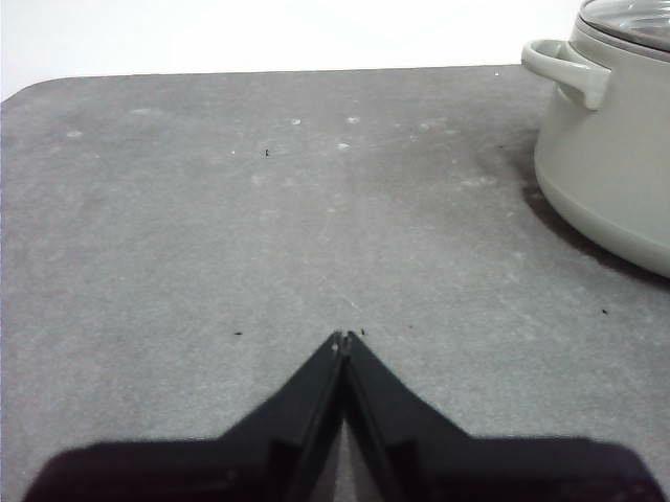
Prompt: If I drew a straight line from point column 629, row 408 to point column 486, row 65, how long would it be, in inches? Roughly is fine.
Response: The distance is about 23 inches.

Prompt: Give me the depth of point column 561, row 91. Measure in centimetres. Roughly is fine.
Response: The depth is 33 centimetres.

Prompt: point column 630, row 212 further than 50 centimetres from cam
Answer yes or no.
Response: No.

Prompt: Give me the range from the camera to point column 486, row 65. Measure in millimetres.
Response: Somewhere near 707 millimetres.

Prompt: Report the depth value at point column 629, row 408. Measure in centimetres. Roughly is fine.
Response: The depth is 24 centimetres.

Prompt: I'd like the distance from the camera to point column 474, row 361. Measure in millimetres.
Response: It's 260 millimetres away.

